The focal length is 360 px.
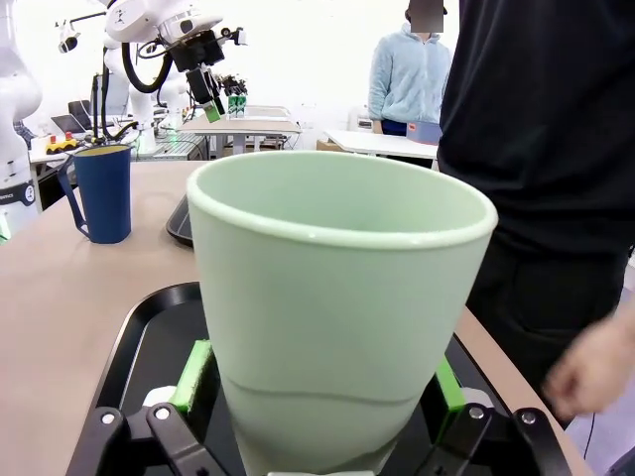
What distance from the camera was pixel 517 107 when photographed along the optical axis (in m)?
0.305

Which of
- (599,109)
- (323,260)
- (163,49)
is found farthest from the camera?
(163,49)

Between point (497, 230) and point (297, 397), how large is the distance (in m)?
0.369

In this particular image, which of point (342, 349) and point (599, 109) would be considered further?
point (599, 109)

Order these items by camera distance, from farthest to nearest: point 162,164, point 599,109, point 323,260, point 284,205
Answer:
1. point 162,164
2. point 599,109
3. point 284,205
4. point 323,260

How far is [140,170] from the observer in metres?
0.767

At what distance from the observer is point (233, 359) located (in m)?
0.081

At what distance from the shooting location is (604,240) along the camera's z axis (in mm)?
292

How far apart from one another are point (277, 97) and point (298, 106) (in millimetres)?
318

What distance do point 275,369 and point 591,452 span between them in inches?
60.34

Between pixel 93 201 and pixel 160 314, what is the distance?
0.198 metres

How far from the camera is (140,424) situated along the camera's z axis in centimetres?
8.4

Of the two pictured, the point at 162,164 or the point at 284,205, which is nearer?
the point at 284,205

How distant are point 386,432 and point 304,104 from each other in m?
5.041

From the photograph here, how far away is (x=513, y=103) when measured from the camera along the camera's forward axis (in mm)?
307

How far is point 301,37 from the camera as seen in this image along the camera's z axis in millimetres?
4309

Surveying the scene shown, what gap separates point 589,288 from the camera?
31.8 cm

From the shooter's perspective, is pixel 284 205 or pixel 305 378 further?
pixel 284 205

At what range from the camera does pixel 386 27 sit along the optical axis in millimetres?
4477

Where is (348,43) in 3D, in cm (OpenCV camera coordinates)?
(42.3, -286.4, 449.5)

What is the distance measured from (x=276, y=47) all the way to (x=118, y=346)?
4915 millimetres

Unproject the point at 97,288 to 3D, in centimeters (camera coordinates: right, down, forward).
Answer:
(-23.0, 4.4, 32.3)

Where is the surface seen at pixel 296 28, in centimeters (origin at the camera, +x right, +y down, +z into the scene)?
(-30.7, -296.2, 425.1)
